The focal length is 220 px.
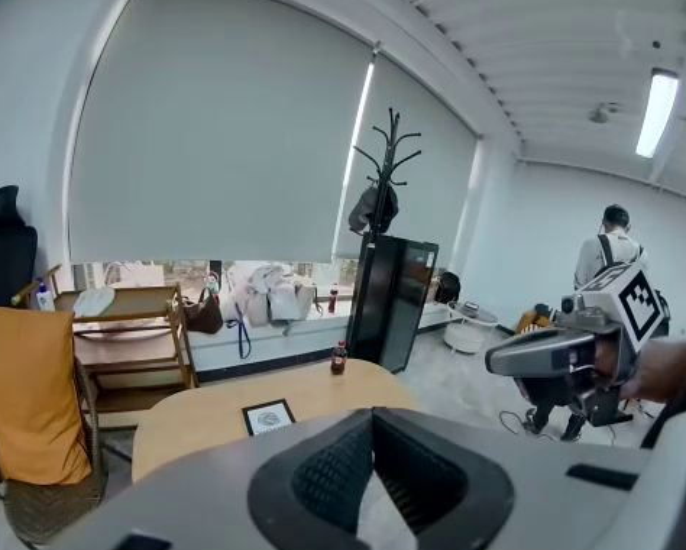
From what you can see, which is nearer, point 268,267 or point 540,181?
point 268,267

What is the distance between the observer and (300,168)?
4.621ft

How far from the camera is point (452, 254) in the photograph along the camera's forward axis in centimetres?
264.7

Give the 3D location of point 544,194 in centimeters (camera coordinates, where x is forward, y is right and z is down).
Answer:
(235.0, 288.3, -125.8)

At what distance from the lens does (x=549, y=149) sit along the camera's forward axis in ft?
7.129

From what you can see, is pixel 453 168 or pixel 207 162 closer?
pixel 207 162

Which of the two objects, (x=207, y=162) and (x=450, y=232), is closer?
(x=207, y=162)

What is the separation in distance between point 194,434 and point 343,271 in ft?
5.501

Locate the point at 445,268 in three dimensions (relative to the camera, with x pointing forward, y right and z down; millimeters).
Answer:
(2647, 1317, -101)

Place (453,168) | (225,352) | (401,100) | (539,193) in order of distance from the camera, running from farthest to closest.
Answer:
(539,193)
(453,168)
(401,100)
(225,352)

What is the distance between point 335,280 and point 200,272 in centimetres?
109.3

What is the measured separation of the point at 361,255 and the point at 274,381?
3.288 ft

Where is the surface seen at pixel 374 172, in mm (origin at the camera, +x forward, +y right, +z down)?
(1704, 241, -840)

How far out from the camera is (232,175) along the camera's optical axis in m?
1.214

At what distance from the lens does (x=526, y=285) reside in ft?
8.392

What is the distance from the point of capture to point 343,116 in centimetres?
142.8

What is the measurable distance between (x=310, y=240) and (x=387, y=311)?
29.60 inches

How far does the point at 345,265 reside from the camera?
2.022m

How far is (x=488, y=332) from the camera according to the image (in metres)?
2.145

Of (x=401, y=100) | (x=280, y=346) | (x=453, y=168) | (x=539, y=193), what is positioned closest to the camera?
(x=280, y=346)

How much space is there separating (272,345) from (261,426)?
871mm

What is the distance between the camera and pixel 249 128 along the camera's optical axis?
46.09 inches

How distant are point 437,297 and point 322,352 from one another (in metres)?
1.527
